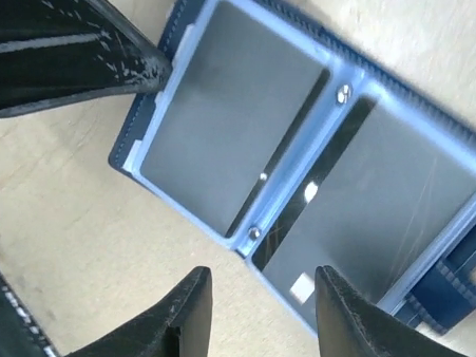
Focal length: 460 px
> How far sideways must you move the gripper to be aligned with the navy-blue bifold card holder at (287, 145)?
1.0 cm to the right
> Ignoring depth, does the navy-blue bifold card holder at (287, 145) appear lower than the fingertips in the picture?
no
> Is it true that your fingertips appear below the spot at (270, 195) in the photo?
yes
